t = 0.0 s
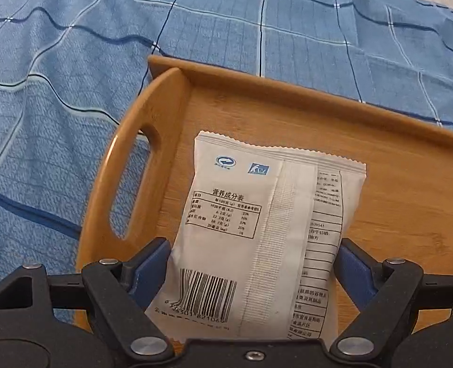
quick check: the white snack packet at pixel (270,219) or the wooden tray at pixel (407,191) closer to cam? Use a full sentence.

Of the white snack packet at pixel (270,219) and the wooden tray at pixel (407,191), the one in front from the camera's view is the white snack packet.

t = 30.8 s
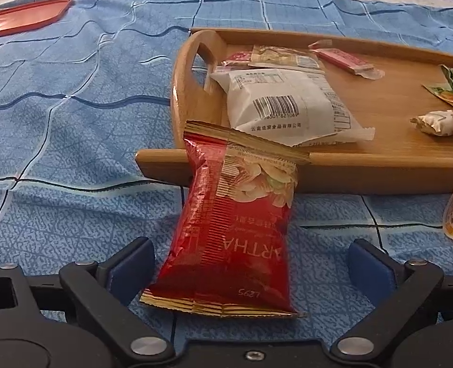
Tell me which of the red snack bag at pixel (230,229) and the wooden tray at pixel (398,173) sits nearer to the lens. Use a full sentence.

Comparing the red snack bag at pixel (230,229) with the wooden tray at pixel (398,173), the nearer to the camera is the red snack bag.

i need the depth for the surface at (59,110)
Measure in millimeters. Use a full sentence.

The estimated depth of the surface at (59,110) from the camera is 240 mm.

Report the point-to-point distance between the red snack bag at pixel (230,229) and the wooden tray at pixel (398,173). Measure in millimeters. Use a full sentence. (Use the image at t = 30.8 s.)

distance from the red snack bag at pixel (230,229) to the wooden tray at pixel (398,173) is roughly 106 mm

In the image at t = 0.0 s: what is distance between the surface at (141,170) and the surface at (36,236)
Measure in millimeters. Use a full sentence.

The direct distance between the surface at (141,170) and the surface at (36,236) works out to 85 mm.

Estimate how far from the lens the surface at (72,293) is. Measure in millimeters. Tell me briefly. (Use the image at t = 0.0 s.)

The scene depth at the surface at (72,293) is 92 mm.

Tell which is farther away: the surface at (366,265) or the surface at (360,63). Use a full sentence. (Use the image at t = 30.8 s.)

Between the surface at (366,265) and the surface at (360,63), the greater distance from the camera belongs to the surface at (360,63).

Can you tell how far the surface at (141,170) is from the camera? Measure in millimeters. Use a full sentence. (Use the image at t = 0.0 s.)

The surface at (141,170) has a depth from the camera of 235 mm.

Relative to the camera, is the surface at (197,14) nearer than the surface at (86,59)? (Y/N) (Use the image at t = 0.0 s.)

N

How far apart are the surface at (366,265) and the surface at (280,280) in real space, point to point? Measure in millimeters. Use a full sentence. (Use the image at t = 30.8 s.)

The real-world distance between the surface at (366,265) and the surface at (280,280) is approximately 34 mm.

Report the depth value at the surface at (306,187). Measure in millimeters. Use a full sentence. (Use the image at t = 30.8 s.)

The surface at (306,187) has a depth from the camera of 186 mm.

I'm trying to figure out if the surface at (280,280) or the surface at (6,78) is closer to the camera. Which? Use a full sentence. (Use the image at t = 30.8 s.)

Out of the surface at (280,280) and the surface at (6,78), closest to the camera is the surface at (280,280).

